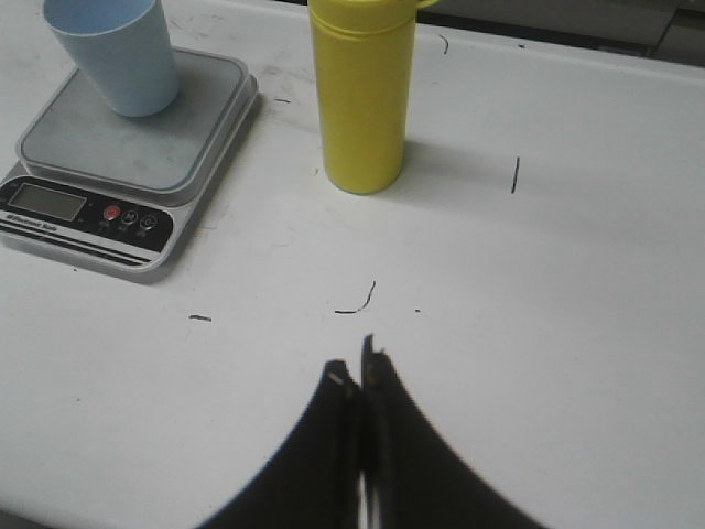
I need to know: is the spot at x=182, y=488 over 0.23 m from the camera?
Answer:
Yep.
Is distance camera to the spot at x=422, y=76 smaller than 0.2 m?
Answer:
Nope.
please estimate depth for the spot at x=571, y=252
Answer in a sentence.
Answer:
It's roughly 0.395 m from the lens.
